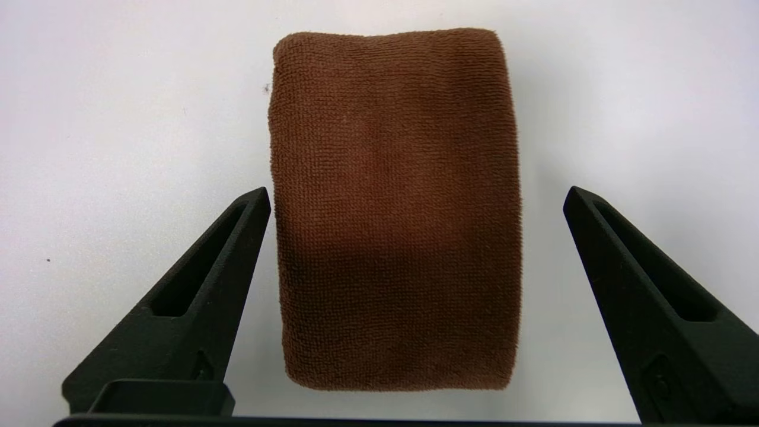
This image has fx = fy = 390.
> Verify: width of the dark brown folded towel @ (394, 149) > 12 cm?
no
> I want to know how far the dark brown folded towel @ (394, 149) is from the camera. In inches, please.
The dark brown folded towel @ (394, 149) lies at roughly 4.9 in from the camera.
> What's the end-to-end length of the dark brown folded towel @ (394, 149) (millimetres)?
The overall length of the dark brown folded towel @ (394, 149) works out to 125 mm.
